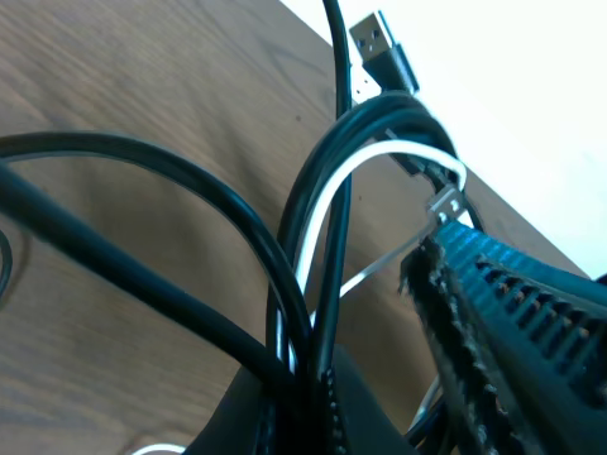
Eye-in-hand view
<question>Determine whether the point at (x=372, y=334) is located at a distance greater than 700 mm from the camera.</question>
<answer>No.</answer>
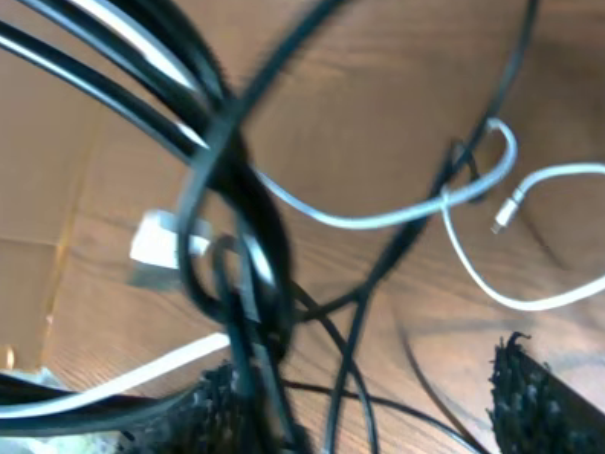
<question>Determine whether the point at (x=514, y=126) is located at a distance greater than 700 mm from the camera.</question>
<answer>No.</answer>
